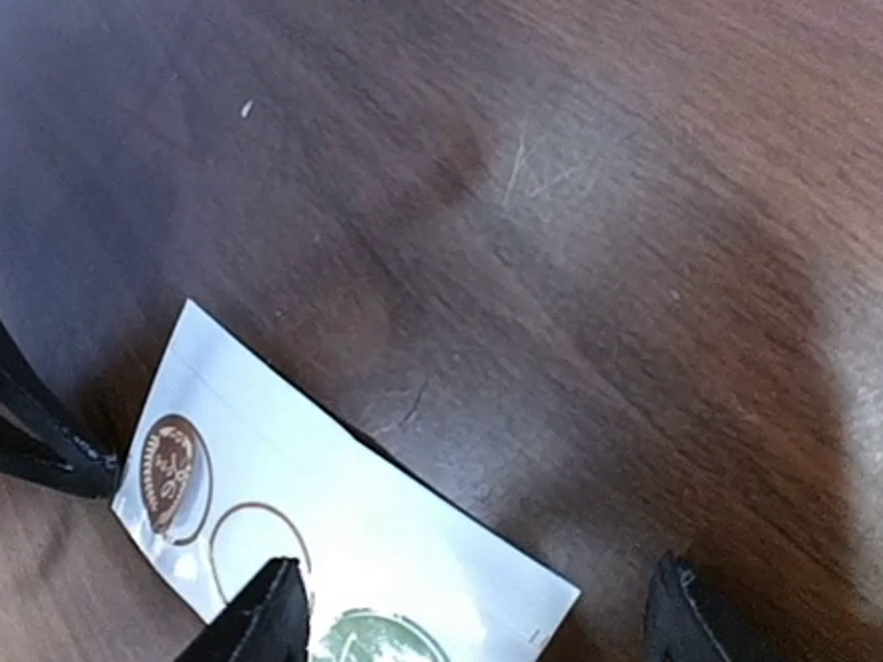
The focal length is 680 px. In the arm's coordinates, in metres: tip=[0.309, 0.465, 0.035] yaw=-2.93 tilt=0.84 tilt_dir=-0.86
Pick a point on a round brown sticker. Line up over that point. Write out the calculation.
Round brown sticker: pixel (171, 448)
Spot straight below the gripper: (525, 576)
Error right in the image ≈ -0.095 m
Error up in the image ≈ 0.021 m
Image right, in the arm's axes = (cos(yaw), sin(yaw)) = (cos(-2.93), sin(-2.93)) = (-0.978, -0.210)
Image up, in the arm's axes = (-sin(yaw), cos(yaw)) = (0.210, -0.978)
Move = error right · image right + error up · image up = -0.095 · (-0.978, -0.210) + 0.021 · (0.210, -0.978) = (0.097, -0.001) m
Target = tip + move = (0.309, 0.465) + (0.097, -0.001) = (0.406, 0.464) m
Distance to move = √(0.097² + (-0.001)²) = 0.097 m
Lined up before the move (within 0.02 m)? 0.097 ≥ 0.02, so no
